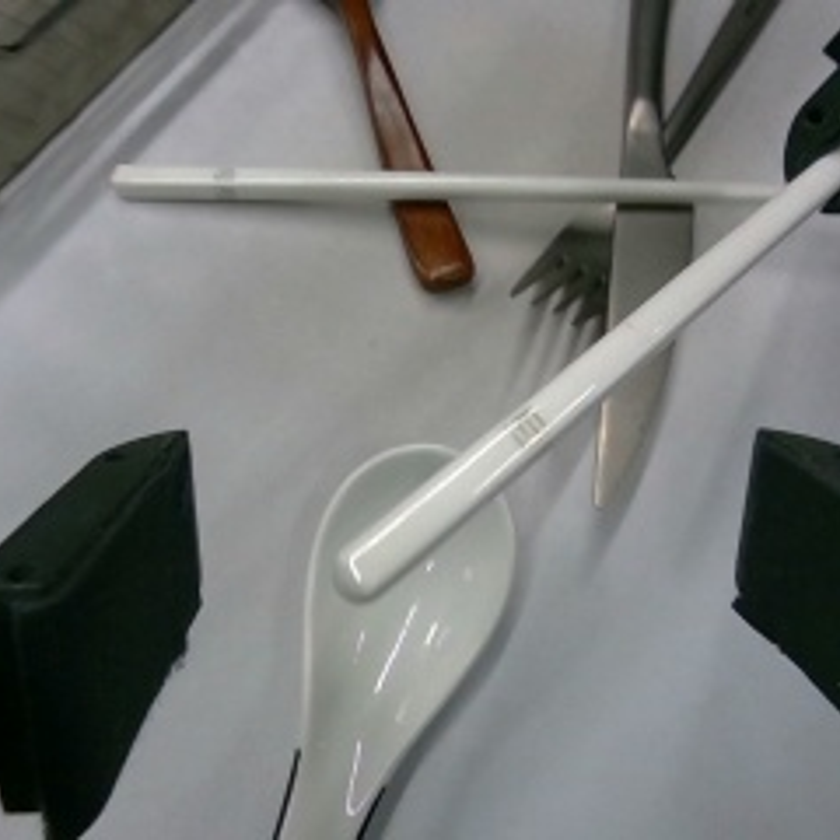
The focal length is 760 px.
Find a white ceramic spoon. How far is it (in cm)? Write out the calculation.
Location: (397, 645)
Edges: (305, 635), (475, 656)
Apparent size = √((475 - 305)² + (656 - 635)²) = 171 px
True size ≈ 3.6 cm
Distance = focal length · true size / apparent size = 760 · 3.6 / 171 = 16.0 cm
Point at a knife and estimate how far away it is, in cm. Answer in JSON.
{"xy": [652, 232], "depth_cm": 20.3}
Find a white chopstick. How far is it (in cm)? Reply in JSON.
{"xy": [145, 183], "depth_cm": 21.2}
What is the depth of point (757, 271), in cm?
21.2
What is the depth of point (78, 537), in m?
0.073
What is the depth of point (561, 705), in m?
0.164
